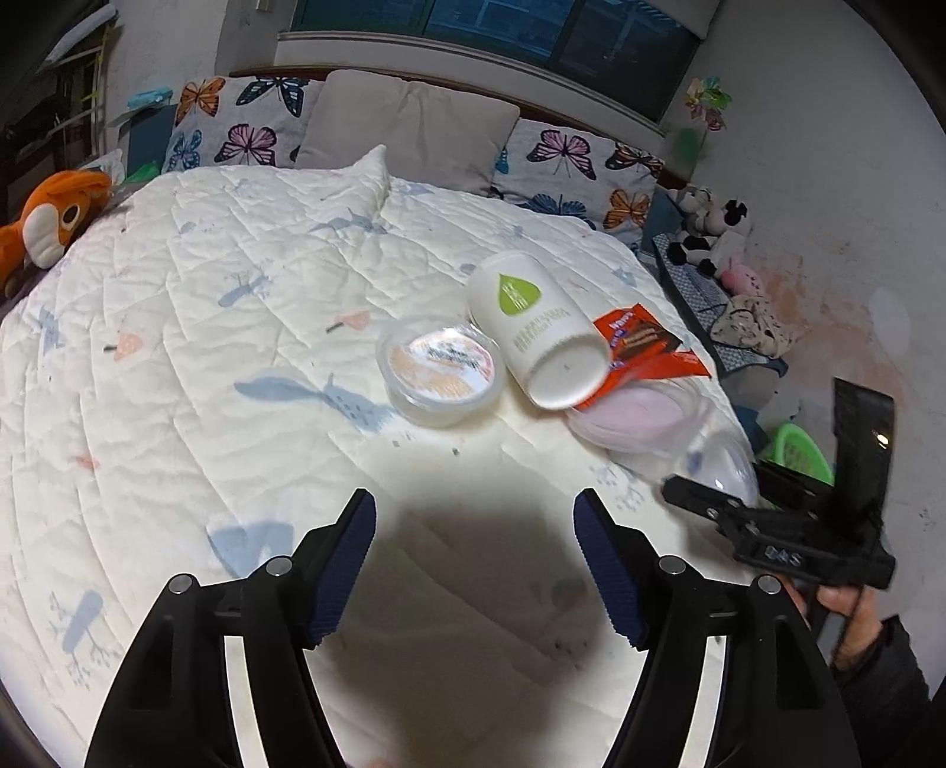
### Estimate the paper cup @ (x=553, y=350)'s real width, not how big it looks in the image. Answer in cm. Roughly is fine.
Somewhere near 5 cm.

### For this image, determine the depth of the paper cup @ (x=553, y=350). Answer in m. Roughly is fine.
The paper cup @ (x=553, y=350) sits about 0.18 m away.

